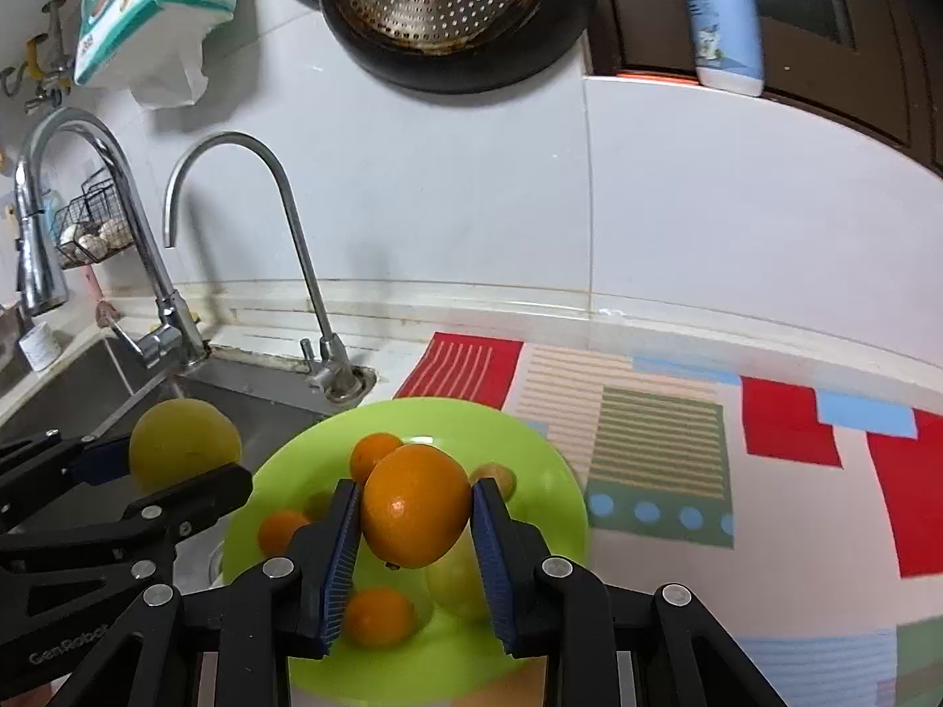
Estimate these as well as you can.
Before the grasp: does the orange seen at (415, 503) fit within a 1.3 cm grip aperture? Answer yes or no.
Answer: No
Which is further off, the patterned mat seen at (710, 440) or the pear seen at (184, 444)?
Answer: The patterned mat
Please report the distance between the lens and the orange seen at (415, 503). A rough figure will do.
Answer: 11 cm
